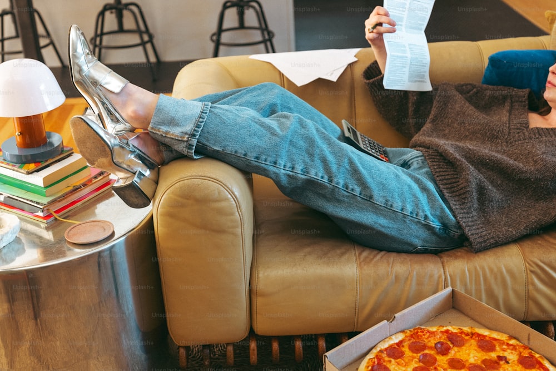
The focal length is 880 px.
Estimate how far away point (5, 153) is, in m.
1.990
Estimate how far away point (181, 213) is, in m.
1.819
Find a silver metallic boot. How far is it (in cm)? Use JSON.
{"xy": [94, 82], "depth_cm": 188.7}
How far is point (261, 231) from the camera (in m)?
2.044
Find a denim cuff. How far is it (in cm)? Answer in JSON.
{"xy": [179, 123], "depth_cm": 184.9}
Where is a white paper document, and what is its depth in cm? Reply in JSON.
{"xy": [311, 63], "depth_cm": 245.6}
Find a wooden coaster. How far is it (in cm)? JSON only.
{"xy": [89, 232], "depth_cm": 189.3}
